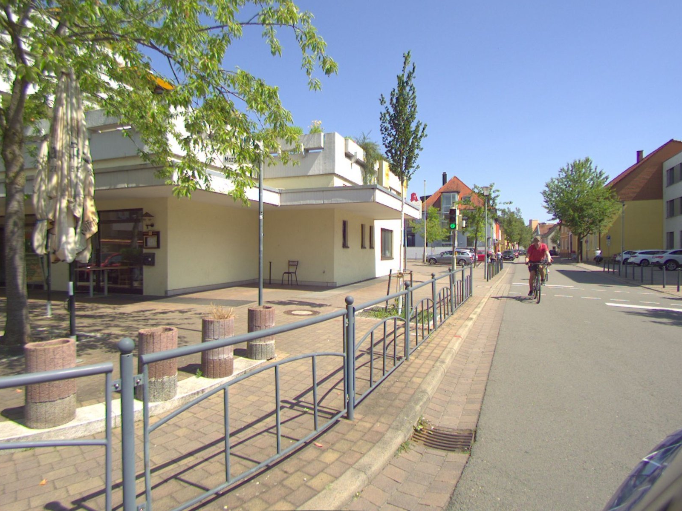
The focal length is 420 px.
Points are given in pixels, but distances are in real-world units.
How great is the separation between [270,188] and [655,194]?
52.4m

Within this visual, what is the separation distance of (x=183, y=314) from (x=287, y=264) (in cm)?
724

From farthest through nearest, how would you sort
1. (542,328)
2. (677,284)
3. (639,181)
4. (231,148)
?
(639,181) > (677,284) > (542,328) > (231,148)

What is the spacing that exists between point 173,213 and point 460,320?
8.08 meters

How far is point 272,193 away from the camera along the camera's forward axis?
1280cm

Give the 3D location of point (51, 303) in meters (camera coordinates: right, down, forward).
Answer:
(-7.01, 1.12, 9.87)

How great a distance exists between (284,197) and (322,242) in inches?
98.7

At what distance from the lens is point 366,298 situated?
11.4 metres

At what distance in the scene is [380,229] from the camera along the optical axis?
2070 cm

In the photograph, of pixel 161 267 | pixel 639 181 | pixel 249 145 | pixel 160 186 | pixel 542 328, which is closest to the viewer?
pixel 249 145

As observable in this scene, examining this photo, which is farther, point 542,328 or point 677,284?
point 677,284

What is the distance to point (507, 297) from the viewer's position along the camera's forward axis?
13230 millimetres

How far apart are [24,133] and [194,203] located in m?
6.58

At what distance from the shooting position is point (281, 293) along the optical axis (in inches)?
475

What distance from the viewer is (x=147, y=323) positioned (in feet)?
24.4

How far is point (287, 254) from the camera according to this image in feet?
50.8

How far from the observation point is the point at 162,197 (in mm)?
11446

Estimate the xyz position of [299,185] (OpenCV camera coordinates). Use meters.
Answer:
(-1.54, -2.47, 15.28)

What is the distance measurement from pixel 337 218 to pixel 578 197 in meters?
42.1

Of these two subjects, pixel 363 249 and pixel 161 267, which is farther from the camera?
pixel 363 249

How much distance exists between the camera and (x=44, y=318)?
25.5 ft

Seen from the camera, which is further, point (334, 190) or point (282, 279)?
point (282, 279)

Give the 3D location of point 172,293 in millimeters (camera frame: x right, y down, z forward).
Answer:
(-4700, 1007, 11565)
